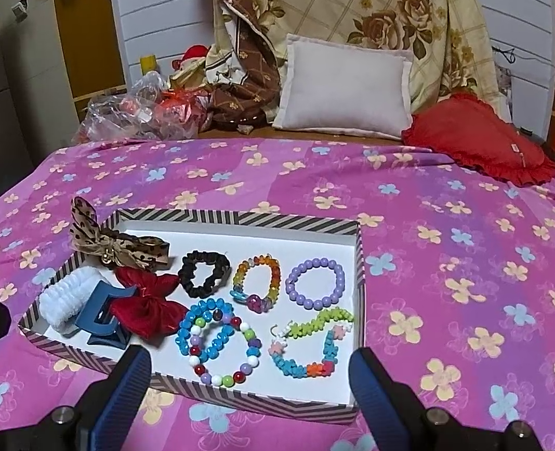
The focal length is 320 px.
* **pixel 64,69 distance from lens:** 117.2cm
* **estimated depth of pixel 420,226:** 41.6cm
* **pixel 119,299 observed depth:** 25.6cm
